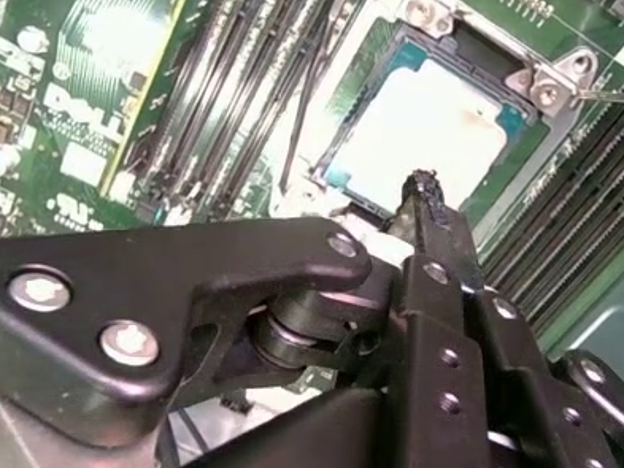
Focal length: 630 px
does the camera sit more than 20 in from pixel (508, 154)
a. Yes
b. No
b
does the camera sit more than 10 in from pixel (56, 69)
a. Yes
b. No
b
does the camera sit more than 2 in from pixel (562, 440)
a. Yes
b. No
a
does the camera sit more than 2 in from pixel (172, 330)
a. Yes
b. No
a
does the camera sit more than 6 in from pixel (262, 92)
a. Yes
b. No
a
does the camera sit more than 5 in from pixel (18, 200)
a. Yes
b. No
a
